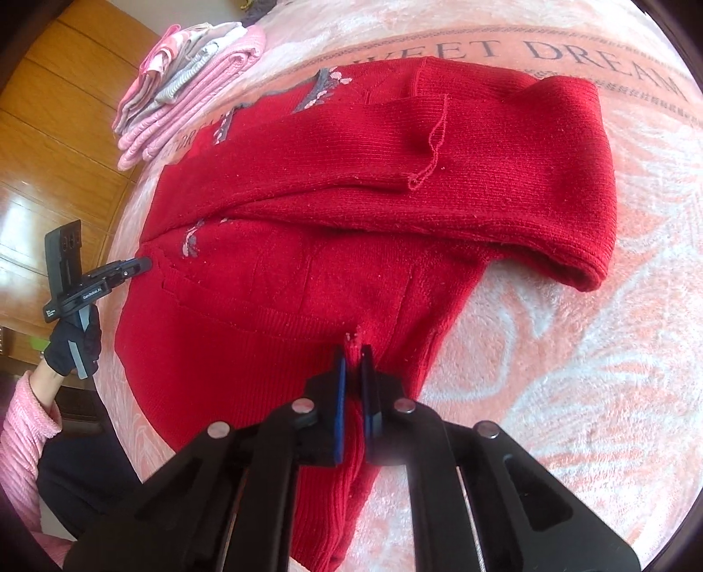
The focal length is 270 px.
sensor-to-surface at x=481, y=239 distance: 4 inches.
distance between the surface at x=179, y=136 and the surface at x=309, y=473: 25 inches.
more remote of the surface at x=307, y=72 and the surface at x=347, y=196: The surface at x=307, y=72.
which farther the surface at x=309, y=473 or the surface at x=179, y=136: The surface at x=179, y=136.
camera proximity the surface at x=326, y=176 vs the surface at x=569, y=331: The surface at x=569, y=331.
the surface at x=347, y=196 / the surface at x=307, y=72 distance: 10 inches.
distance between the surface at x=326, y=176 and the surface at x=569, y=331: 6 inches.
